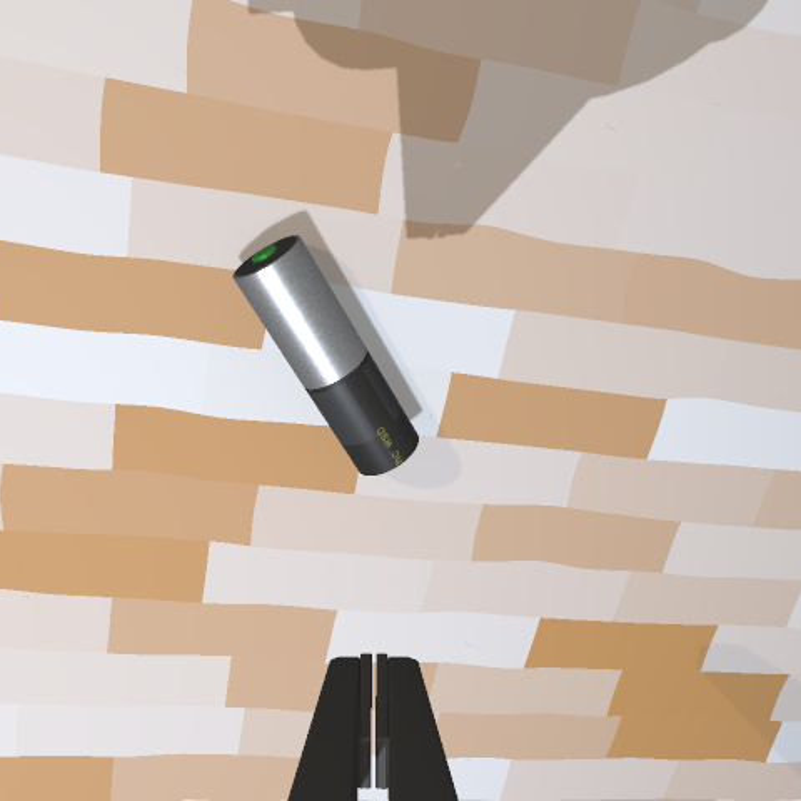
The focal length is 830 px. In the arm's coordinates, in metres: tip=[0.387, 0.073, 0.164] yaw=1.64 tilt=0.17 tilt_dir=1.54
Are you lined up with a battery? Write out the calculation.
Battery: at (327, 354)
Where the gripper would land: (300, 375)
Offset right in the picture ≈ 0.006 m
Offset up in the picture ≈ 0.015 m
Picture right, in the arm's axes = (cos(yaw), sin(yaw)) = (cos(1.64), sin(1.64)) = (-0.069, 0.998)
Picture up, in the arm's axes = (-sin(yaw), cos(yaw)) = (-0.998, -0.069)
Move = offset right × picture right + offset up × picture up = 0.006 × (-0.069, 0.998) + 0.015 × (-0.998, -0.069) = (-0.015, 0.005) m
New position = tip + move = (0.387, 0.073) + (-0.015, 0.005) = (0.372, 0.078) m
Length of the move = √((-0.015)² + 0.005²) = 0.016 m
Lined up (within 0.02 m)? 0.016 < 0.02, so yes
